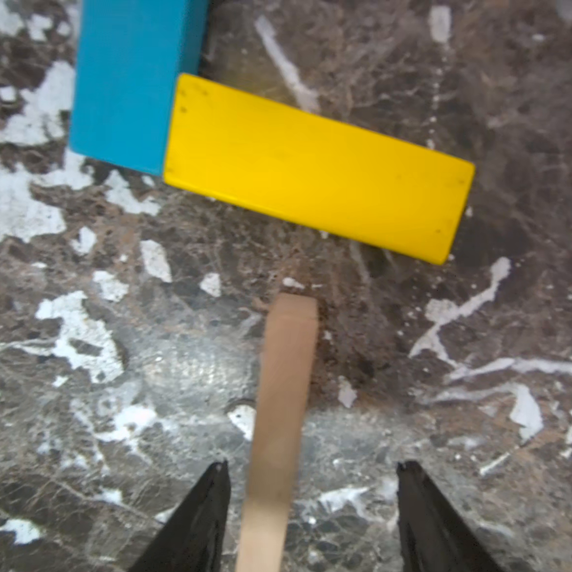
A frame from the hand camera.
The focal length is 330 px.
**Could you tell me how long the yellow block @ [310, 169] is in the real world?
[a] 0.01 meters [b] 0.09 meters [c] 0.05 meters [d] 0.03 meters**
b

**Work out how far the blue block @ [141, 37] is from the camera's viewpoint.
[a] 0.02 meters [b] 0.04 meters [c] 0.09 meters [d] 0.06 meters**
c

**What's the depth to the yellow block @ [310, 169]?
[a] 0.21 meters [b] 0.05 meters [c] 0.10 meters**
c

